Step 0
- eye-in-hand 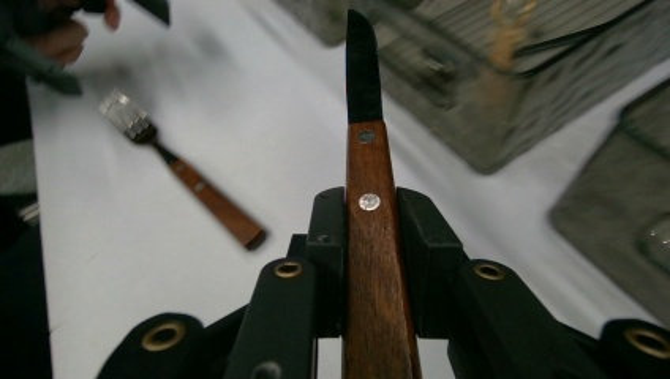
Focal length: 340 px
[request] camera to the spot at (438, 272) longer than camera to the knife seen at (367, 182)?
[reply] No.
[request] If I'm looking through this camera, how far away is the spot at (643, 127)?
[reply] Approximately 13.6 cm.
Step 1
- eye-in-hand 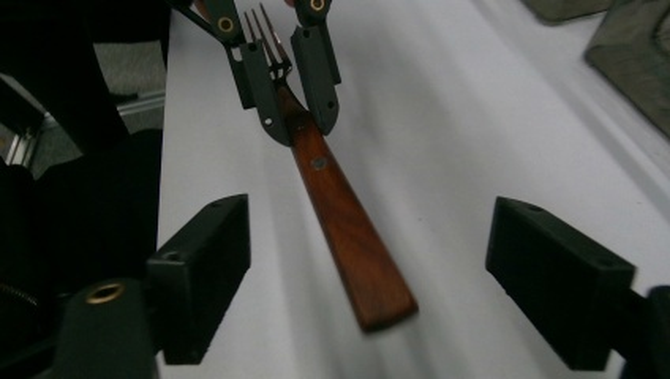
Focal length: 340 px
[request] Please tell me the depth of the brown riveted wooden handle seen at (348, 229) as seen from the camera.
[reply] Approximately 11.1 cm.
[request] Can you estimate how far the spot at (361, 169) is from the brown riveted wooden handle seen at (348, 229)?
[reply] Approximately 7.5 cm.
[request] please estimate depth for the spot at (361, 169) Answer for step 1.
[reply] Approximately 18.1 cm.
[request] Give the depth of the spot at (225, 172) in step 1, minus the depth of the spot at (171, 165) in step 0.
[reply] -5.7 cm.
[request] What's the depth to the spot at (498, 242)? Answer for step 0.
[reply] Approximately 18.3 cm.
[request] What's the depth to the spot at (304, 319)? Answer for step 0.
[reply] Approximately 5.4 cm.
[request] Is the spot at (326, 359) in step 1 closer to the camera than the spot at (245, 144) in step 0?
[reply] Yes.
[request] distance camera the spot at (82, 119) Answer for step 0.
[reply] Approximately 31.2 cm.
